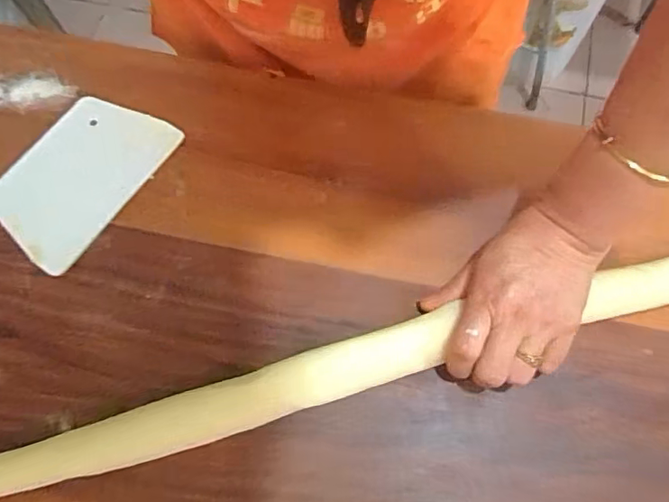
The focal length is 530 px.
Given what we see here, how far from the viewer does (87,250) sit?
43.9 cm

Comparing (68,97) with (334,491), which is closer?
(334,491)

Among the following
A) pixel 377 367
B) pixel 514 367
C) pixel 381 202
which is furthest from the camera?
pixel 381 202

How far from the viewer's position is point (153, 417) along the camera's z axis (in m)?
0.369

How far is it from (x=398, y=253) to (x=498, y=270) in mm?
97

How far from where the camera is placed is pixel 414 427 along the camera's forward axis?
0.377 metres

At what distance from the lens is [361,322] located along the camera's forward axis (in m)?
0.400

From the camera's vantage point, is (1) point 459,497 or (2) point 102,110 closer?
(1) point 459,497

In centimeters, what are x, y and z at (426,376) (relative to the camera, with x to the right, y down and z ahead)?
(7.1, 9.4, 38.8)

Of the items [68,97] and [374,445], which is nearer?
[374,445]

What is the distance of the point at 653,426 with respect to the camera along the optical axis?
1.211ft

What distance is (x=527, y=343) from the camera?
0.338m

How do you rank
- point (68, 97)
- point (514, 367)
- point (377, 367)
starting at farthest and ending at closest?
1. point (68, 97)
2. point (377, 367)
3. point (514, 367)

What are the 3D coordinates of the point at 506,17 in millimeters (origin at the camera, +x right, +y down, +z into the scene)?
(160, -214, 475)

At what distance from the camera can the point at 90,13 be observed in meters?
1.365

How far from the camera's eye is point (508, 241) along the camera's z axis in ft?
1.189

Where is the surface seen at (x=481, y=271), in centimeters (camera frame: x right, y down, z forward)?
(10.5, 1.4, 35.9)

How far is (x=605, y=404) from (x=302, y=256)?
10.16 inches

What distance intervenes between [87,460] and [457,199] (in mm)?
330

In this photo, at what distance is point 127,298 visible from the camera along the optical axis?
42.1 centimetres

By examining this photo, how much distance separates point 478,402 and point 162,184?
0.308 metres

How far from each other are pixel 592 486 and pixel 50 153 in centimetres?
50.2

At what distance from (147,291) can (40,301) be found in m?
0.080
